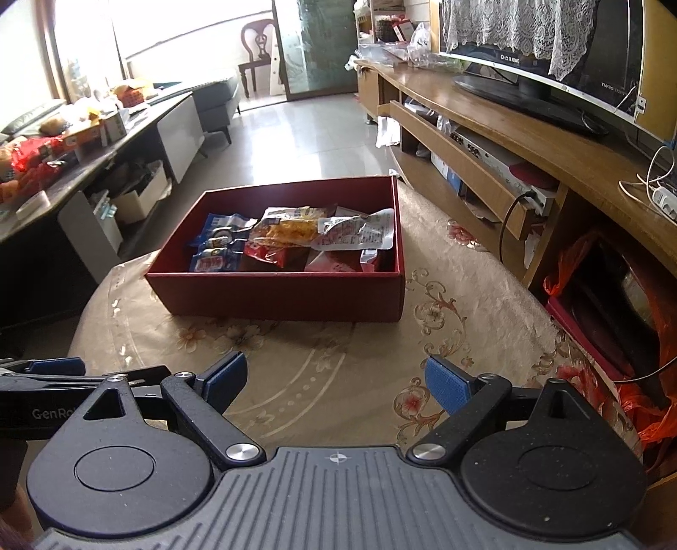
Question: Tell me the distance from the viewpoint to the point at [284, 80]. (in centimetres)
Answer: 221.2 cm

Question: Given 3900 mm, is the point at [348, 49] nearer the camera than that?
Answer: yes

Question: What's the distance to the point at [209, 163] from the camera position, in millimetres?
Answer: 1435 mm

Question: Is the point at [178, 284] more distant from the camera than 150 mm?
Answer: yes

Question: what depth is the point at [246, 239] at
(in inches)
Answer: 13.5 in

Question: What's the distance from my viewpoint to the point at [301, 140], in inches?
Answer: 59.0 in

